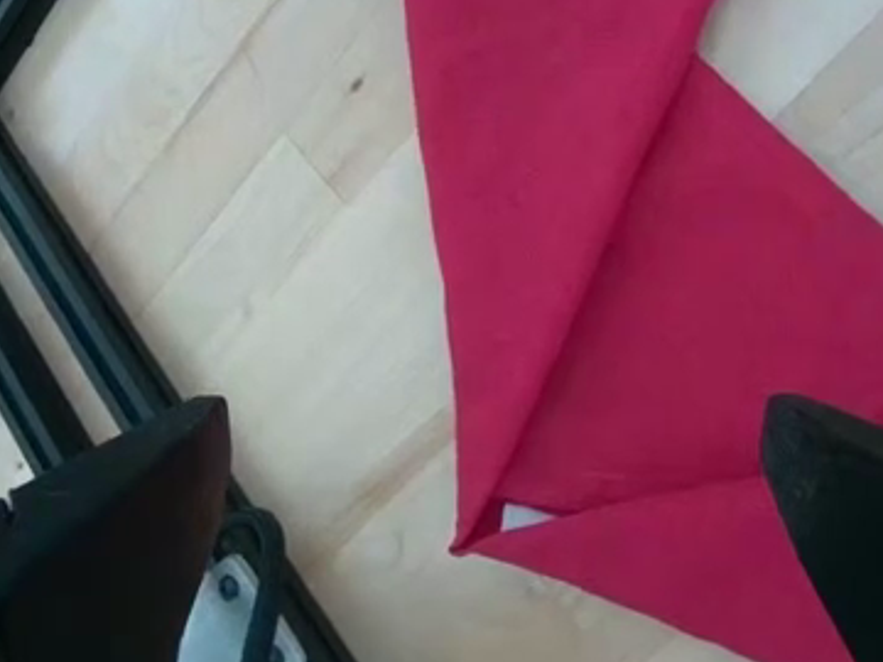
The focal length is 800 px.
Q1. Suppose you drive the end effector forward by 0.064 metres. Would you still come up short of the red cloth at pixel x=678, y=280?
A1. Yes.

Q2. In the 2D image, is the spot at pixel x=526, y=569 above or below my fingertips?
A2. Below.

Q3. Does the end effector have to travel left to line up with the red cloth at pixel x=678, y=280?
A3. No.

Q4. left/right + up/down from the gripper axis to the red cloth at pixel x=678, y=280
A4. 0.066 metres to the right / 0.022 metres down.

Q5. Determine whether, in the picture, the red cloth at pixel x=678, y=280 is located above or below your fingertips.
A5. Above.

